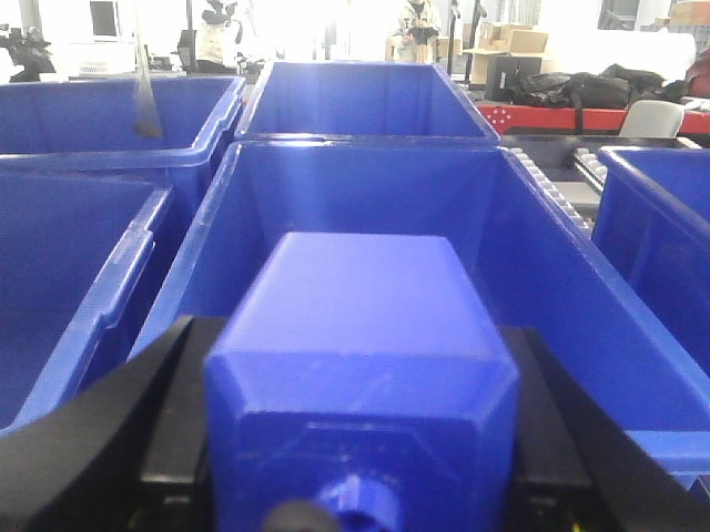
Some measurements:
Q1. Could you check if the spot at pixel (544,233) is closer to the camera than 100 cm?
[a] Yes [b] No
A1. [a] Yes

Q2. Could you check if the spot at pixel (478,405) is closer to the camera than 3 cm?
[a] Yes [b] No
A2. [b] No

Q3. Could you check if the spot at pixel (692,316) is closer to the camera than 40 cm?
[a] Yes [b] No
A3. [b] No

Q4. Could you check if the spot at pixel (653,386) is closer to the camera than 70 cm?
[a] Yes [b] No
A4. [a] Yes

